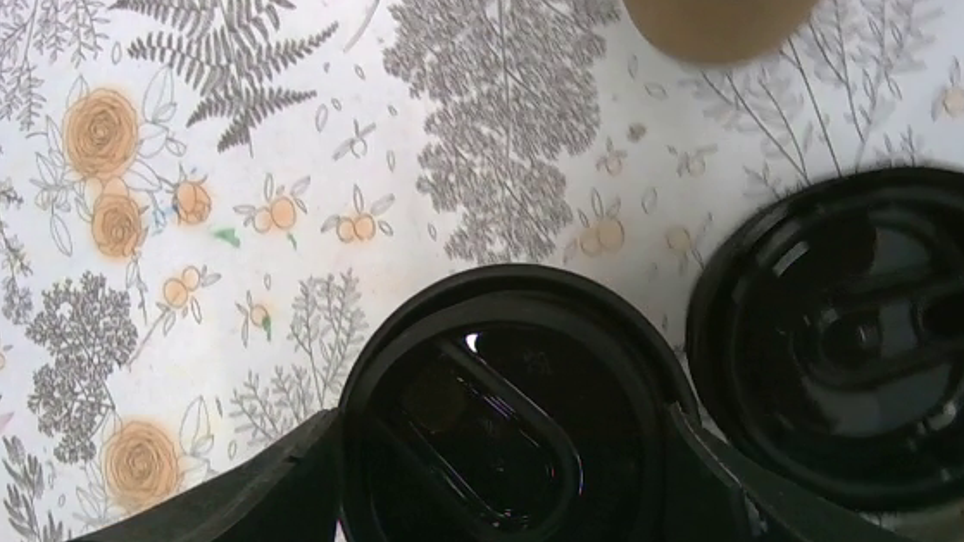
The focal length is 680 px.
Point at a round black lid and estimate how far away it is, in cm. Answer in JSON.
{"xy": [876, 321], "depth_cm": 18.2}
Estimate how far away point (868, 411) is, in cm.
18.3
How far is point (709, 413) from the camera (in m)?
0.18
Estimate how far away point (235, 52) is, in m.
0.28
